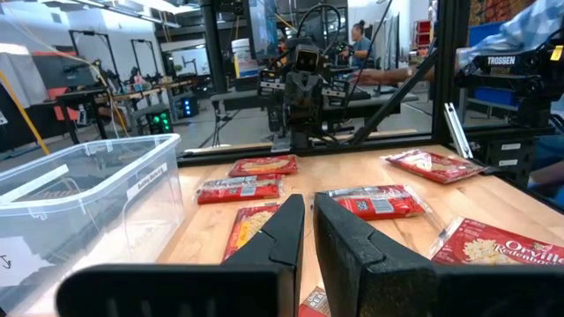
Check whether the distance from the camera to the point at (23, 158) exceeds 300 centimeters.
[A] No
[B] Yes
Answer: [B]
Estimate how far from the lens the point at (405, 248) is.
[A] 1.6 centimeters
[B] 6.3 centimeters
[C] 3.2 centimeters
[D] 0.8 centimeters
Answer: [B]
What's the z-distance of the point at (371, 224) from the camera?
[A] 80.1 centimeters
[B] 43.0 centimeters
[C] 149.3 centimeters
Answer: [B]
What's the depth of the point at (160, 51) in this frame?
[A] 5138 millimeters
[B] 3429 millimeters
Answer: [A]
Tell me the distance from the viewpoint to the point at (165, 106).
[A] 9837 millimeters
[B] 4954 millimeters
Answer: [B]
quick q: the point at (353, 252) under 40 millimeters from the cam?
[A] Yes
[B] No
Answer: [B]
